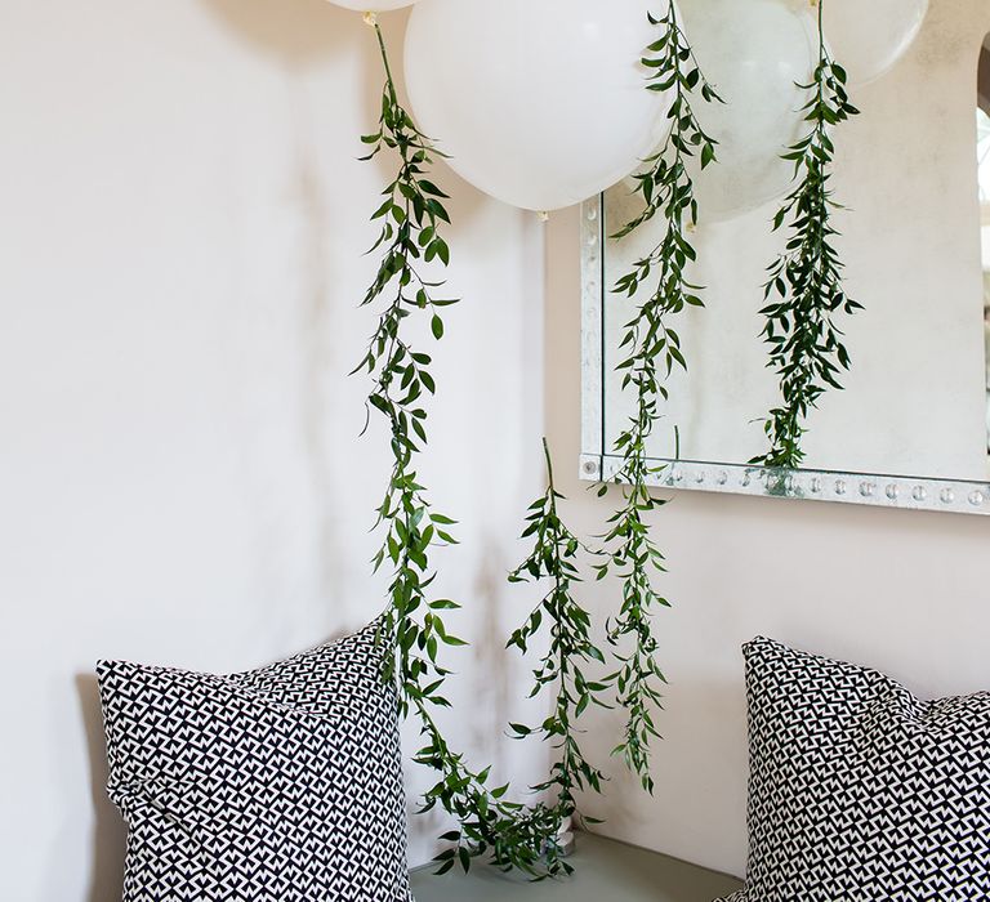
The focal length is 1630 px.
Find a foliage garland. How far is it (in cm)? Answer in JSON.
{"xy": [419, 517], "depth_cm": 227.3}
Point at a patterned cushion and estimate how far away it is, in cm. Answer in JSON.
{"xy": [261, 780], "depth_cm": 213.5}
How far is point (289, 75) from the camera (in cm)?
235.2
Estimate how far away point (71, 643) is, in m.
2.151
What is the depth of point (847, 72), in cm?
227.1
